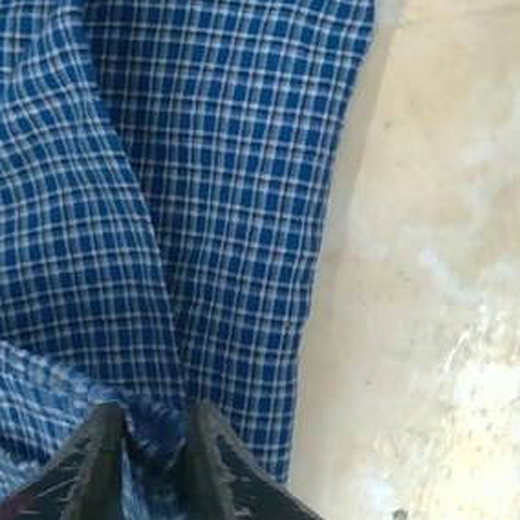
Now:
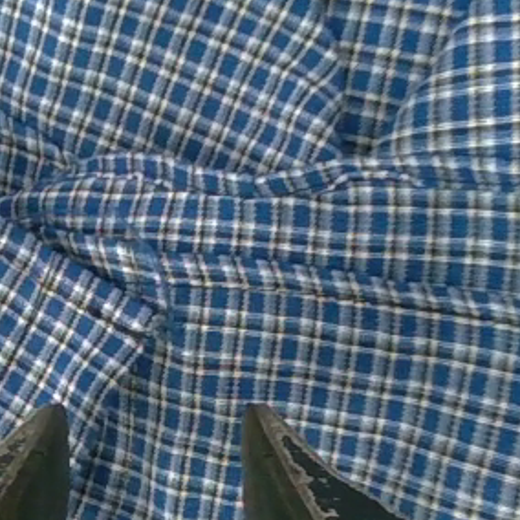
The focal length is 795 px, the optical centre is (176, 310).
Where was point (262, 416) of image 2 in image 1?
on the gripper
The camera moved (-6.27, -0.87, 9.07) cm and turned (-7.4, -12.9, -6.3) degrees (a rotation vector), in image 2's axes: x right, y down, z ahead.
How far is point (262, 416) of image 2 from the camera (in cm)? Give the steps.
In image 1: it moves with the camera, so can't triangulate
Depth by eye ≈ 13.6 cm
